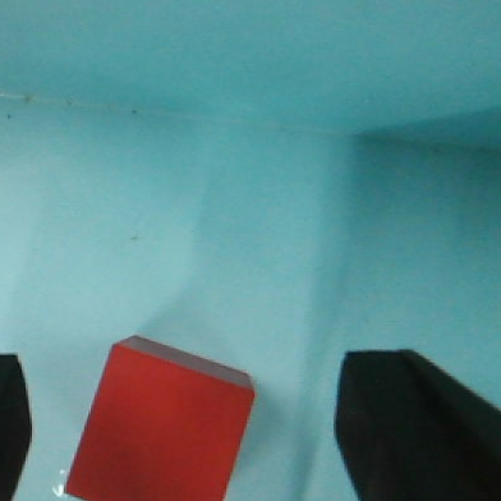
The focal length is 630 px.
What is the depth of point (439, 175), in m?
0.189
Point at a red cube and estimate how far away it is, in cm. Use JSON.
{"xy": [160, 441], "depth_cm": 15.0}
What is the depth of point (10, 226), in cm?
19.7
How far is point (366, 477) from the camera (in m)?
0.098
